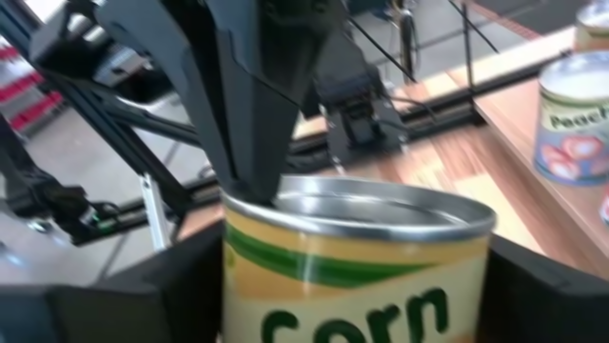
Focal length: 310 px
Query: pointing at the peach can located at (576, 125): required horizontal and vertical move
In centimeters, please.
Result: right: 21.2 cm, then up: 0.4 cm
